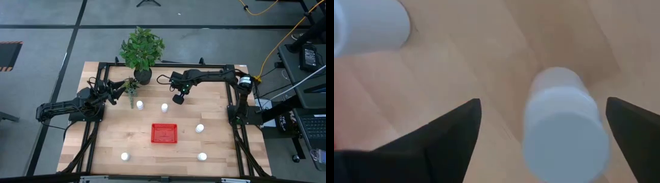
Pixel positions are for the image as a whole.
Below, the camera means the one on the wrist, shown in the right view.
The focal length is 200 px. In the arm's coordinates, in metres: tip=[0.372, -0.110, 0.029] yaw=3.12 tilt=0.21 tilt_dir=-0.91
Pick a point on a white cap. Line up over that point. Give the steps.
White cap: pixel (564, 131)
Spot straight below the gripper: (543, 107)
Offset right in the picture ≈ 0.010 m
Offset up in the picture ≈ 0.003 m
Picture right, in the arm's axes = (cos(yaw), sin(yaw)) = (cos(3.12), sin(3.12)) = (-1.000, 0.022)
Picture up, in the arm's axes = (-sin(yaw), cos(yaw)) = (-0.022, -1.000)
Move = offset right * picture right + offset up * picture up = 0.010 * (-1.000, 0.022) + 0.003 * (-0.022, -1.000) = (-0.010, -0.003) m
Target = tip + move = (0.372, -0.110) + (-0.010, -0.003) = (0.362, -0.113) m
Length of the move = sqrt((-0.010)^2 + (-0.003)^2) = 0.010 m
Already lined up (within 0.02 m)? 0.010 < 0.02, so yes
